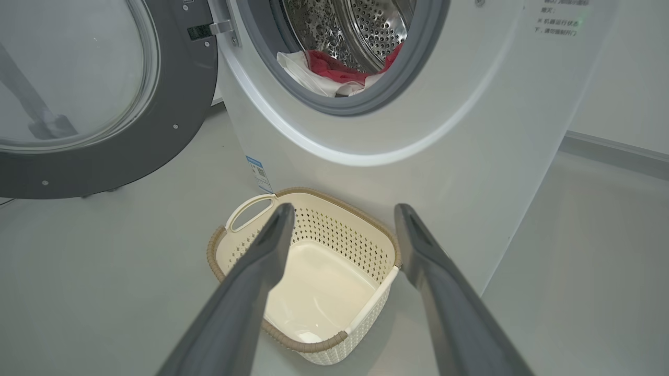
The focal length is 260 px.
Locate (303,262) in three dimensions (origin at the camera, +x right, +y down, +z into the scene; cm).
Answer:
(-6.3, 11.0, 52.1)

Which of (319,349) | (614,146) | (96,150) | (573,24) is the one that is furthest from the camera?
(614,146)

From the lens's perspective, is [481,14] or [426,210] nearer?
[481,14]

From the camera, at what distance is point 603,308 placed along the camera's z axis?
397 millimetres

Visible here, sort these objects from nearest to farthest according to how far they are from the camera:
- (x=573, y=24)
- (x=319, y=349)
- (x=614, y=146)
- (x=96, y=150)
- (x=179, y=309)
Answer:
(x=573, y=24) → (x=319, y=349) → (x=96, y=150) → (x=179, y=309) → (x=614, y=146)

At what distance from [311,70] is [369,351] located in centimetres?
45.6

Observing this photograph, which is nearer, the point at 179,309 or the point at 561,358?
the point at 561,358

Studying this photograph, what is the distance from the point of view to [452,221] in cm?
35.1

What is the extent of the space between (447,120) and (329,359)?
1.084 feet

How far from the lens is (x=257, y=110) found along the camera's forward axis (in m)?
0.456

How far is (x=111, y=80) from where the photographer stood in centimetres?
35.6

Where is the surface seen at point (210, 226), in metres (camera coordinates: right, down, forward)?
(-0.309, 0.046, 0.644)

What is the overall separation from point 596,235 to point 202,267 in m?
0.827

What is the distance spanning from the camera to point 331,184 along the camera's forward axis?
0.459 meters

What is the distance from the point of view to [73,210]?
2.419 feet

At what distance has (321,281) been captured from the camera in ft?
1.590

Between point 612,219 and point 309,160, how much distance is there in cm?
66.6

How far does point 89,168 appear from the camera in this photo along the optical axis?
368 millimetres

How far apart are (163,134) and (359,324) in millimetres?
412

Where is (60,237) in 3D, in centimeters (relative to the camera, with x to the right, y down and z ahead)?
(-72.1, 7.7, 64.9)

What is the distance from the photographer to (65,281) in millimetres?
536

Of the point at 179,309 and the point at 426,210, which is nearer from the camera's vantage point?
the point at 426,210

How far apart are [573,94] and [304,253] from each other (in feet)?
1.517
